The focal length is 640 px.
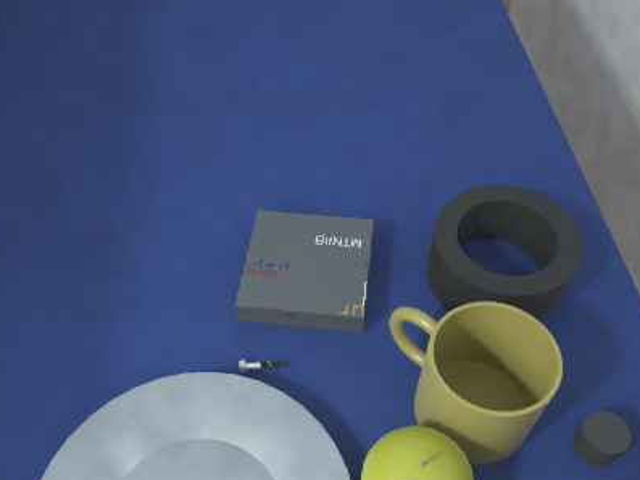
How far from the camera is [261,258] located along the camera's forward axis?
20.54 inches

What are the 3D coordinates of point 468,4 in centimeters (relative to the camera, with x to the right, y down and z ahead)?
(17.4, -27.6, 79.3)

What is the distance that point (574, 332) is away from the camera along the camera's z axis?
0.50 metres

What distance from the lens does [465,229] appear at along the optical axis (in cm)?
54.2

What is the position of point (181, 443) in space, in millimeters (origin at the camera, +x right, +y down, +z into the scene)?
(-98, 145, 441)

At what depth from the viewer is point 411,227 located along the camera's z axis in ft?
1.88

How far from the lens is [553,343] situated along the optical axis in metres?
0.41

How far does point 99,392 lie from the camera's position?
0.47 m

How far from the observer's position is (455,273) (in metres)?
0.48

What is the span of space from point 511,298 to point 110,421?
0.30 m

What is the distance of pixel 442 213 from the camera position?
0.52 metres

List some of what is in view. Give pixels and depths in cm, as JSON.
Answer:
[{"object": "box", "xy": [307, 271], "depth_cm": 51.3}, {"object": "mug", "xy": [482, 372], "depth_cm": 47.6}]
